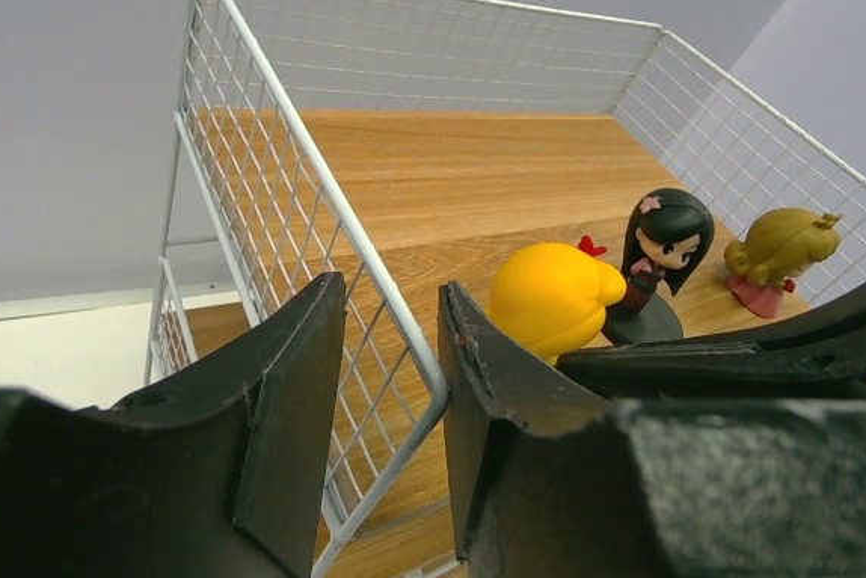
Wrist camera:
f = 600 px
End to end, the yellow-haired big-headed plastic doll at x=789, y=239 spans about 0.054 m.
